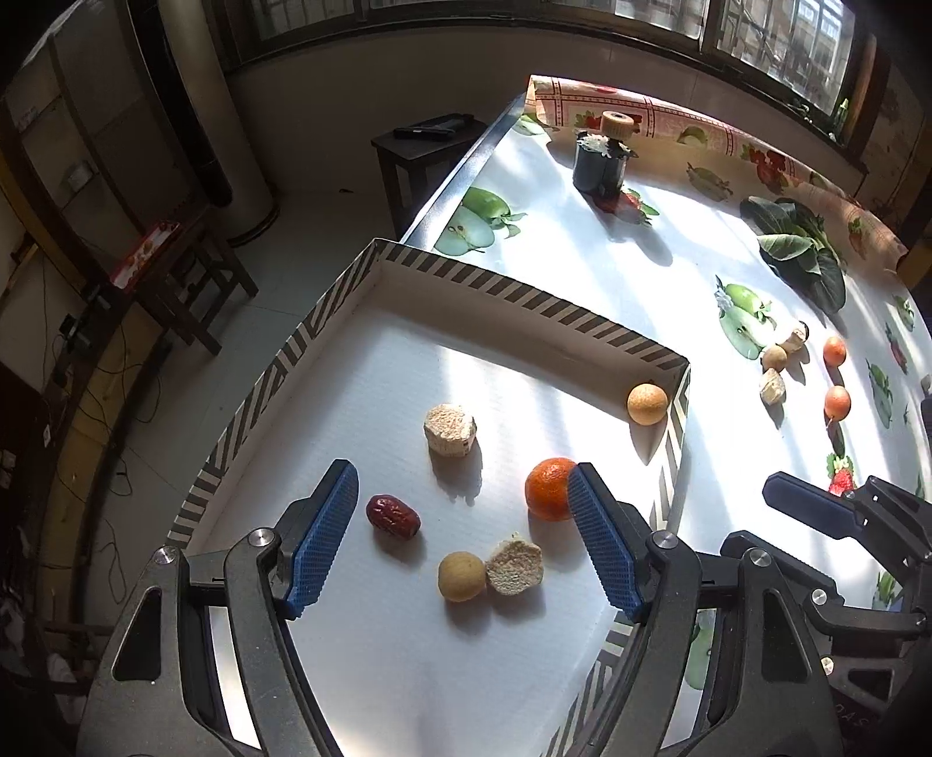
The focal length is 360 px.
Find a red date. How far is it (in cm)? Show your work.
Pixel: (392, 516)
Edges: (367, 503), (419, 529)
Size in the image = √((419 − 367)² + (529 − 503)²) = 58 px
Physical size ≈ 2.8 cm
Distance from the camera = focal length × physical size ÷ size in the image = 360 × 2.8 ÷ 58 = 17.4 cm
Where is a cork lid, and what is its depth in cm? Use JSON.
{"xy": [617, 124], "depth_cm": 25.8}
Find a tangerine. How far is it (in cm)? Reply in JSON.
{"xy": [549, 488], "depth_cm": 16.4}
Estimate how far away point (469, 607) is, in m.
0.159
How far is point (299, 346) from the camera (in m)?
0.197
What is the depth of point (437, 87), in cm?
101.0
